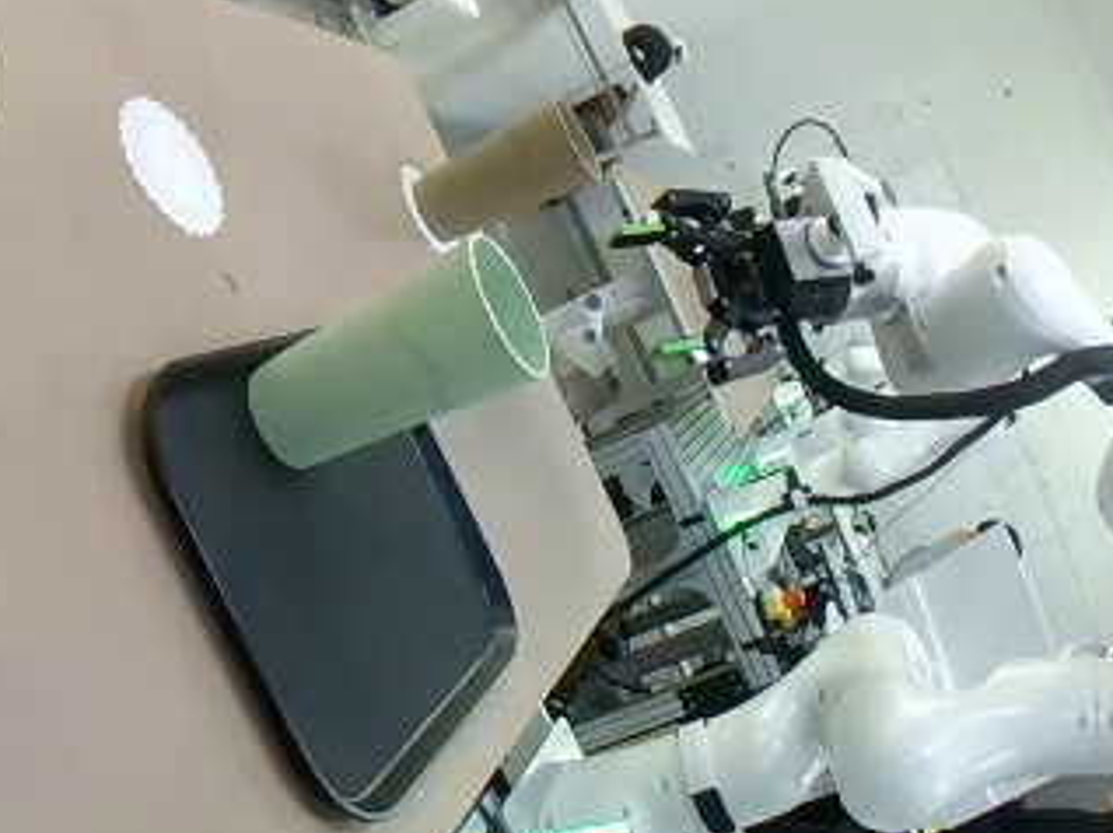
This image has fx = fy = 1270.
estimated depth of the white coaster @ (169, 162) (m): 0.73
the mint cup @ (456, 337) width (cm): 7
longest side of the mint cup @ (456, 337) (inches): 7
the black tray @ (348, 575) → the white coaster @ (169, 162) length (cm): 27
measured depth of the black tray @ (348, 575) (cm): 74
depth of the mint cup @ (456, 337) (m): 0.65
